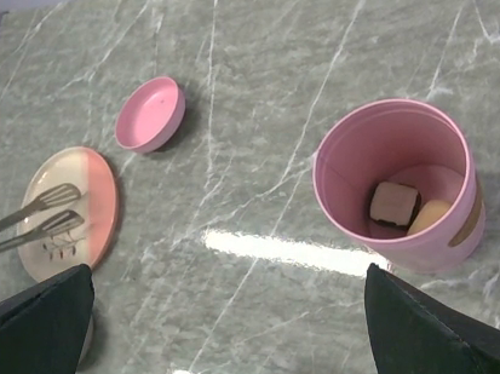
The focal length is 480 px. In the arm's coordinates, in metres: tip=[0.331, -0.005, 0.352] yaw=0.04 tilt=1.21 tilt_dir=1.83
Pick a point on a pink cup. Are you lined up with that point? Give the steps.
Pink cup: pixel (407, 142)
Going straight down, the gripper lands at: (427, 325)
Gap right in the image ≈ 0.011 m (as if seen from straight overhead; perspective puts the point's pixel left of the landing spot)
Gap up in the image ≈ 0.150 m
Image right, in the arm's axes = (cos(yaw), sin(yaw)) = (cos(0.04), sin(0.04)) = (0.999, 0.040)
Image up, in the arm's axes = (-sin(yaw), cos(yaw)) = (-0.040, 0.999)
Move = gap right · image right + gap up · image up = 0.011 · (0.999, 0.040) + 0.150 · (-0.040, 0.999) = (0.005, 0.150) m
Target = tip + move = (0.331, -0.005) + (0.005, 0.150) = (0.336, 0.145) m
Distance to move = √(0.005² + 0.150²) = 0.150 m
Lined up (within 0.02 m)? 0.150 ≥ 0.02, so no
